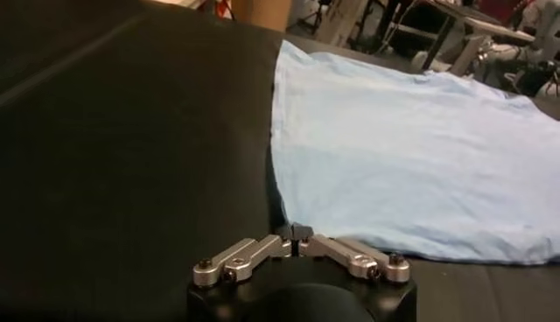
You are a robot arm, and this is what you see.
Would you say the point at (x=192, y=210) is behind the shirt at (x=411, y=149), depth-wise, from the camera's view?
no
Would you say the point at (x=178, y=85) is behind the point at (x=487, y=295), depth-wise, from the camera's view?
yes
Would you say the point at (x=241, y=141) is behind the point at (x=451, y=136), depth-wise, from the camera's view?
no
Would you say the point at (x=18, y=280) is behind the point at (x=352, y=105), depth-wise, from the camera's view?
no
